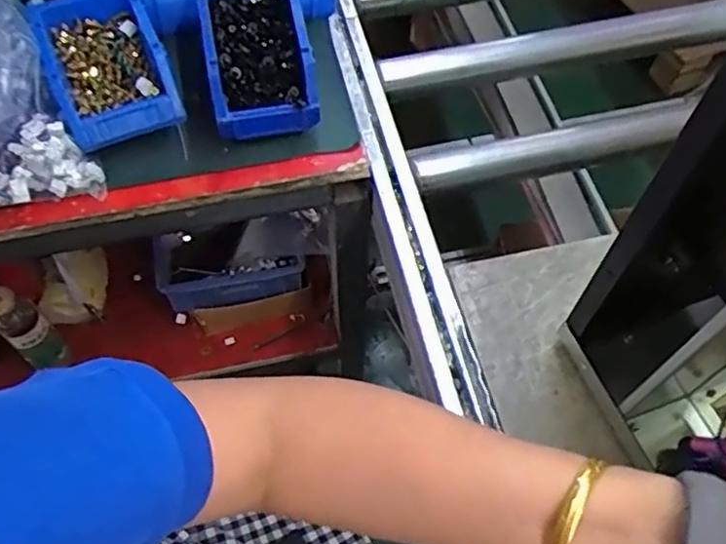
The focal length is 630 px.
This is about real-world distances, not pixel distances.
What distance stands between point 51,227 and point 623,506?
1.777 feet

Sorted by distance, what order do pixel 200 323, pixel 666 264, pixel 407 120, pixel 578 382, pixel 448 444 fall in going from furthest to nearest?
pixel 407 120 → pixel 200 323 → pixel 578 382 → pixel 666 264 → pixel 448 444

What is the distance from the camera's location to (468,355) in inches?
21.93

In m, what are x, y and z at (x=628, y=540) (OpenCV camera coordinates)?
(0.119, 0.121, 0.281)

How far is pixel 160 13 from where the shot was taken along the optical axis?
2.214 ft

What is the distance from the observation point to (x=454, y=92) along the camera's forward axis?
1.10m

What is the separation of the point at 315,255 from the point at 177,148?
0.975 ft

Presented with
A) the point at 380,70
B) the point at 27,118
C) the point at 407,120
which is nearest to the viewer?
the point at 27,118

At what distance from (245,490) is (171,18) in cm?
54.5

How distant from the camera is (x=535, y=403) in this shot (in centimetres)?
53.4

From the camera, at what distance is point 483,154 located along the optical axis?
0.70m

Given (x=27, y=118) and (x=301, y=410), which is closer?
(x=301, y=410)

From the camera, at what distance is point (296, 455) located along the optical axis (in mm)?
335

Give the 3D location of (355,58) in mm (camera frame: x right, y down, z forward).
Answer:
(-9, -250, 757)

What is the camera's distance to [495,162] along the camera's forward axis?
0.70 meters

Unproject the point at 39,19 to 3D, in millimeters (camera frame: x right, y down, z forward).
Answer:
(-320, -250, 635)

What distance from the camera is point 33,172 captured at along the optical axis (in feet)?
1.91

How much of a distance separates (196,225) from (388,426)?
1.304ft

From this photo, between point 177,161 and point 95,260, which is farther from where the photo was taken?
point 95,260

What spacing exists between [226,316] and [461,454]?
2.290 feet

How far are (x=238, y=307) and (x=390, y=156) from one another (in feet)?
1.29

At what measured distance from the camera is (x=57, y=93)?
1.964 ft

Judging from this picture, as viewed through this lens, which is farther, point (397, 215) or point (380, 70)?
point (380, 70)
